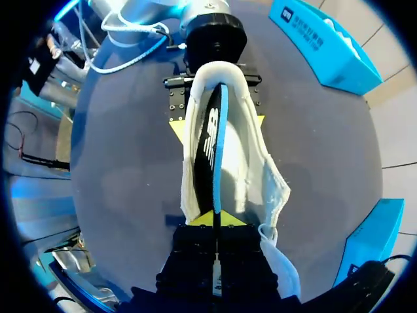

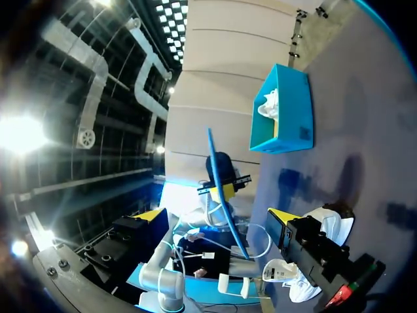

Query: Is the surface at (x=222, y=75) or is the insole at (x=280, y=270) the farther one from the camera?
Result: That's the surface at (x=222, y=75).
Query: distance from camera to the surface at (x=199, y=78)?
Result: 77.1 inches, roughly.
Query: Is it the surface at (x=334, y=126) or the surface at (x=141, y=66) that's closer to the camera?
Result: It's the surface at (x=334, y=126).
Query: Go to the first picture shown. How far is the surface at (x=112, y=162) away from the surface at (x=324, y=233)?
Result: About 17.3 inches, straight-line.
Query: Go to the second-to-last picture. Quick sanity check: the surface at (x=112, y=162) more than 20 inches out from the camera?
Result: No
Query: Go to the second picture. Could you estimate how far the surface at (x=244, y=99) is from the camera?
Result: Somewhere near 72.0 inches.
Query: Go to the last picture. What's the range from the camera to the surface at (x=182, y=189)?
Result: Maybe 78.1 inches.
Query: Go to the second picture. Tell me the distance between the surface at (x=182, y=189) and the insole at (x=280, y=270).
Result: Close to 74.0 inches.
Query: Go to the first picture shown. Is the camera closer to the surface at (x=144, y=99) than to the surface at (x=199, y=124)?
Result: No
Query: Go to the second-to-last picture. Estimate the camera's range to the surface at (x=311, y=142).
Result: It's 8.0 inches away.
